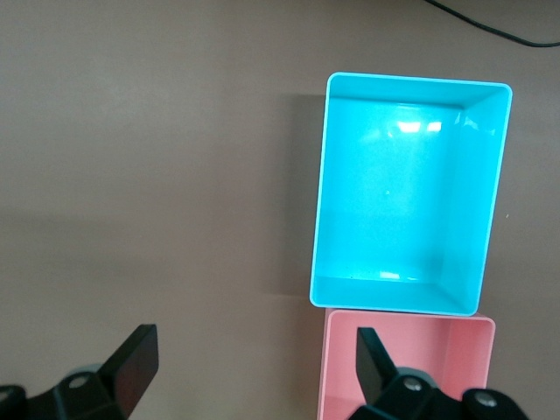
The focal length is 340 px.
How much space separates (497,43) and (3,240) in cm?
87.9

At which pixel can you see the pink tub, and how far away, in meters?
(422,339), 0.592 meters

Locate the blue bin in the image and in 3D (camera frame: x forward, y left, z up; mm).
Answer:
(407,211), at (564, -209, 0)

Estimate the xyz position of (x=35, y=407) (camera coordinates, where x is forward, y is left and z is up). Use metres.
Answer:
(0.101, 0.074, -0.059)

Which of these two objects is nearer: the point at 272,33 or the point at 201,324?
the point at 272,33

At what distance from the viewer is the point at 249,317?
1.951 feet

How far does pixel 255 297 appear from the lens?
58.9 cm

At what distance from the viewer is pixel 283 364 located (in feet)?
1.988

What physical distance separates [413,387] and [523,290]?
61.3cm

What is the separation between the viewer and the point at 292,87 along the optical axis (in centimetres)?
53.9

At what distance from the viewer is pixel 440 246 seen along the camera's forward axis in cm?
57.1

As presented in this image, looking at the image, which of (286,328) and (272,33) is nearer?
(272,33)

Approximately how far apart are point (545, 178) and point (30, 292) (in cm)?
90.4

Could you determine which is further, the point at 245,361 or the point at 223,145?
the point at 245,361

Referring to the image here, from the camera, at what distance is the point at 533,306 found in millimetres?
582

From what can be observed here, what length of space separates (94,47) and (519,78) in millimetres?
678

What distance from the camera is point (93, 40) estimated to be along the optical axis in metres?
0.535

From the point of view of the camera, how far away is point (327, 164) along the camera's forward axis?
0.555 meters

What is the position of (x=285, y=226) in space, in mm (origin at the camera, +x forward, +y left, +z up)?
(571, -6, -25)
